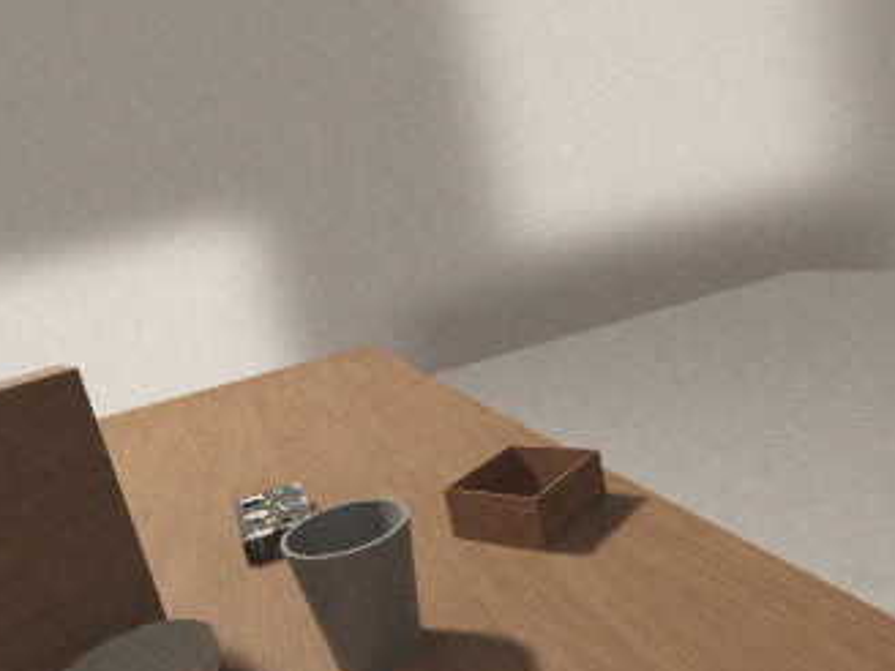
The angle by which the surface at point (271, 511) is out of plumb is 89 degrees.
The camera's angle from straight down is 81 degrees.
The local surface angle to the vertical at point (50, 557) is 0 degrees.
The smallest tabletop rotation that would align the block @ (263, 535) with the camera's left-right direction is 70 degrees.
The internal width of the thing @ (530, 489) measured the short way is 8.0 cm.
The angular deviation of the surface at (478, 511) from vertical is 0 degrees.
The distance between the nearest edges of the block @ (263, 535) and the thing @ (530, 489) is 12.3 cm.
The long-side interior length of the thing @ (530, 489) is 9.0 cm.
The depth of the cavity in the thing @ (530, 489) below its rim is 4.0 cm.
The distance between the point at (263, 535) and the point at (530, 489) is 23.2 cm.
